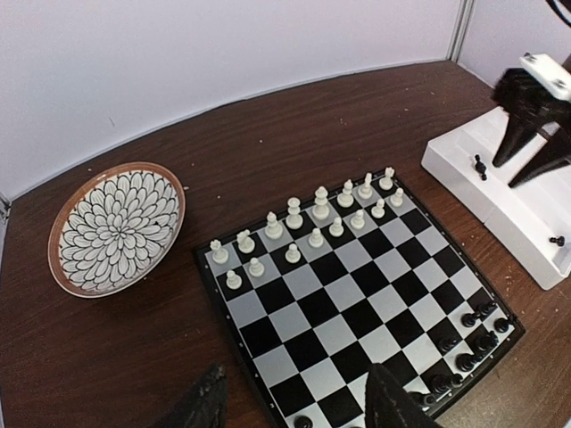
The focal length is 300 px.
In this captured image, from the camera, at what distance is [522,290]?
0.984 ft

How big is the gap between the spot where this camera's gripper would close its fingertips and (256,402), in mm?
198

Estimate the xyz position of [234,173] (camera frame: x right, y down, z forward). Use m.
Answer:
(-0.084, -0.070, 0.420)

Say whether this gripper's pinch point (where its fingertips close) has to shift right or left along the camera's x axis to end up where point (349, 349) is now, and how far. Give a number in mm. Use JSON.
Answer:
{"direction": "right", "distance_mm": 51}

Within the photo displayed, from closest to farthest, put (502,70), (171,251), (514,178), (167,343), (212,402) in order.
(212,402)
(514,178)
(167,343)
(171,251)
(502,70)

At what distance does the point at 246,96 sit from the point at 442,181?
0.399 metres

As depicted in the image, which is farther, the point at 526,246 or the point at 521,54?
the point at 521,54

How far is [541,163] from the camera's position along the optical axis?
0.202 metres

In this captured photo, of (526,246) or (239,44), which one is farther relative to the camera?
(239,44)

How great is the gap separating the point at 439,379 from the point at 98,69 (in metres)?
0.627

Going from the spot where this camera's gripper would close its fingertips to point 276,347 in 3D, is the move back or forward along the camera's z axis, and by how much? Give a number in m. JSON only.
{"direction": "forward", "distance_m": 0.173}

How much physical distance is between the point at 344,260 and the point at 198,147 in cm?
29.7

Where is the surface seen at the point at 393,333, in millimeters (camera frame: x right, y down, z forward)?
(98, 108, 269)

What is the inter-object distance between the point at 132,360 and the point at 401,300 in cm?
29.3

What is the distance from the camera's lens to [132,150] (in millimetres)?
463

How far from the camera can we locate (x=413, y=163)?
1.399 ft

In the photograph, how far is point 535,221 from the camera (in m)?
0.356

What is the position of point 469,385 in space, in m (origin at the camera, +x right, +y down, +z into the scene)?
(0.174, 0.161, 0.232)

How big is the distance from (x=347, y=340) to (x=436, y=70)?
0.679 m

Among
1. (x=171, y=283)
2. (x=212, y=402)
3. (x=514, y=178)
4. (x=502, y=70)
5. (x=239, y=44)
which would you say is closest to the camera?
(x=212, y=402)

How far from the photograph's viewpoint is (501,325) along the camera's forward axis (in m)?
0.258

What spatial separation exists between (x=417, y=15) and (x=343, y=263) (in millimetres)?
647

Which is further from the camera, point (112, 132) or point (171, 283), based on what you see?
point (112, 132)

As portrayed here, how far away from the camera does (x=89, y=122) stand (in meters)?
0.440

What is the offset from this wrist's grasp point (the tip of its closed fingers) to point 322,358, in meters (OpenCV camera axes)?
(0.026, 0.073, 0.165)

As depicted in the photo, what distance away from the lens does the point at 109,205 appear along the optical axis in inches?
14.95

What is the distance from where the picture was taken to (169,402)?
0.245 m
